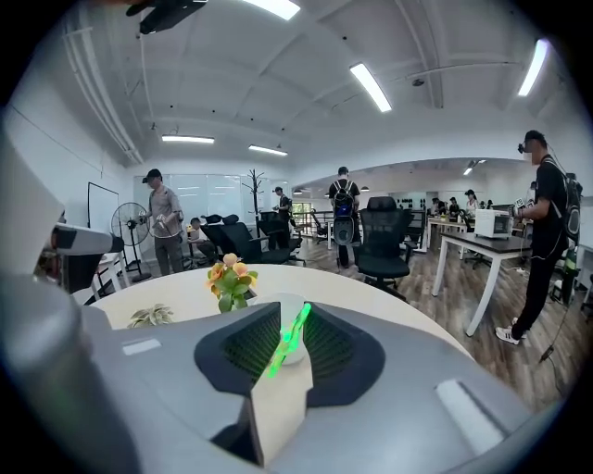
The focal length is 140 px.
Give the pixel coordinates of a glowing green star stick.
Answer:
[285,344]

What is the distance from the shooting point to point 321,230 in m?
4.107

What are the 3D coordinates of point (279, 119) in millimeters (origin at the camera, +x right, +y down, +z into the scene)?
(-479, -3262, 3303)

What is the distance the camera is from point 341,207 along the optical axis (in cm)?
204.6

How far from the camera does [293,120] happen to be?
3.391m

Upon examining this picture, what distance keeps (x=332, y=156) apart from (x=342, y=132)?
2.715ft

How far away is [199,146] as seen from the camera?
3320 millimetres

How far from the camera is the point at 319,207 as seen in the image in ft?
18.815

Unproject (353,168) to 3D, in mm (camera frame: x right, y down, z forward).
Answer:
(1658, -1909, 3678)

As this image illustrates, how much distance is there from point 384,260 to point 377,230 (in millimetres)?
364

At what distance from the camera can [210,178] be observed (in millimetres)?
3729

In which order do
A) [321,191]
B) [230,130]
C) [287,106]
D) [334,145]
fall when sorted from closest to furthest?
1. [287,106]
2. [230,130]
3. [334,145]
4. [321,191]

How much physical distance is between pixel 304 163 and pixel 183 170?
13.432ft

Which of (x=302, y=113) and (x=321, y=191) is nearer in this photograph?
(x=302, y=113)

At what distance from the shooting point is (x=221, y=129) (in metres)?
3.127

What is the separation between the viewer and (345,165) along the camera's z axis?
151.14 inches

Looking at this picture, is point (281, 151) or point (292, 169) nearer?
point (281, 151)

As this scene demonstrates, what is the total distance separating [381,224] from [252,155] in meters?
4.711
